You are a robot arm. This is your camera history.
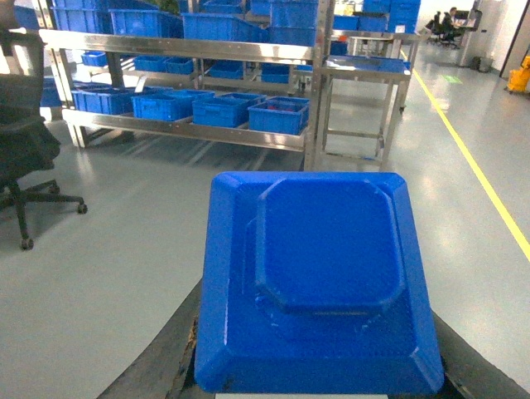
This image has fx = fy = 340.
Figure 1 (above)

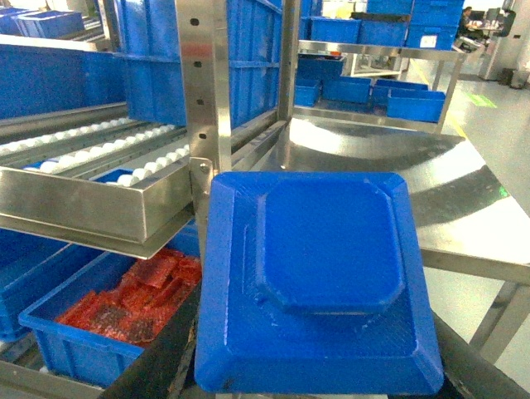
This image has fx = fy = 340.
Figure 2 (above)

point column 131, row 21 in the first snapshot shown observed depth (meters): 2.1
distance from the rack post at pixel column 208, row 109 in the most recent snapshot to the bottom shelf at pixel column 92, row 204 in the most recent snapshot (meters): 0.2
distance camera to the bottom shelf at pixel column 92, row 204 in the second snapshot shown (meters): 0.4
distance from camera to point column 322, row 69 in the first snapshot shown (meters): 2.1
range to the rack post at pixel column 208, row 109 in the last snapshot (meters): 0.5
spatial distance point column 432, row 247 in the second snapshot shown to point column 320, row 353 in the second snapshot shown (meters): 0.5
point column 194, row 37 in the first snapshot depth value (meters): 2.1
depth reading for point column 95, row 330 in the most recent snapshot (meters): 0.8
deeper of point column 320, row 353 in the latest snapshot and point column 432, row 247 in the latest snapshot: point column 432, row 247 in the latest snapshot
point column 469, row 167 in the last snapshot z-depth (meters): 0.8
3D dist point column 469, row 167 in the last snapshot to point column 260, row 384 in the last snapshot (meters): 0.9
